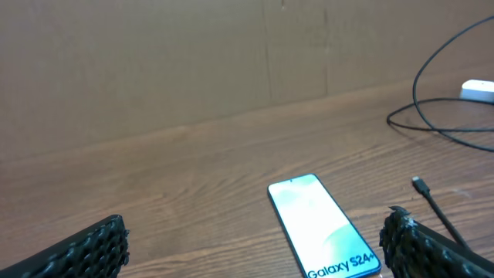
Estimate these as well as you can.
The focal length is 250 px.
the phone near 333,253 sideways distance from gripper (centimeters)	right: 8.8
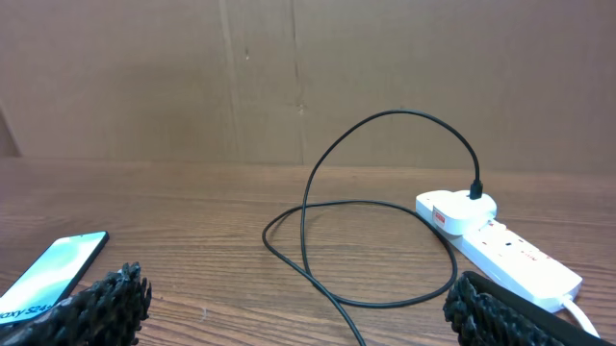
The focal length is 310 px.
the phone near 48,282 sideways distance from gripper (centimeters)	left: 31.5
